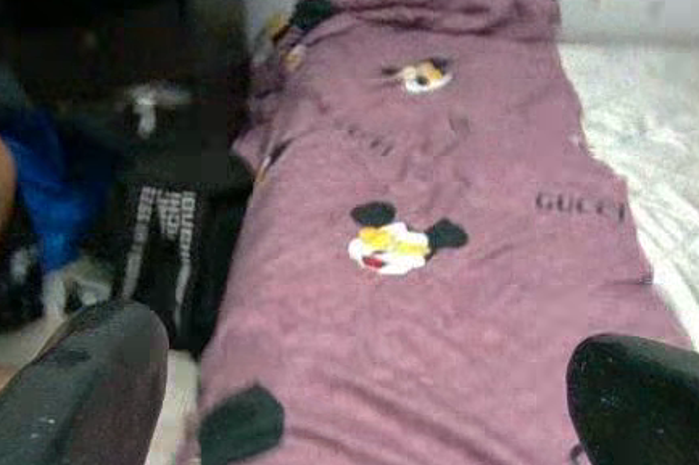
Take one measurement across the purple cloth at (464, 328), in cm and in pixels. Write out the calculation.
Actual size ≈ 43.7 cm
Endpoints: (219, 328), (677, 328)
Size in pixels = 677 - 219 = 458 px
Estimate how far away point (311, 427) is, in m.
0.515
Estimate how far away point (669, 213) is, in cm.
79.3
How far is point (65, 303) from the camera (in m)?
1.244
